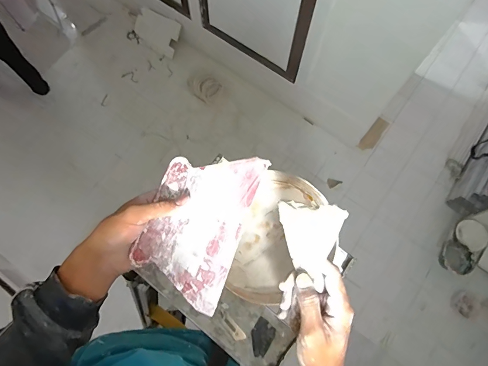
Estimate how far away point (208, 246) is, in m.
0.395
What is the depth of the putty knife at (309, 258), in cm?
41.0
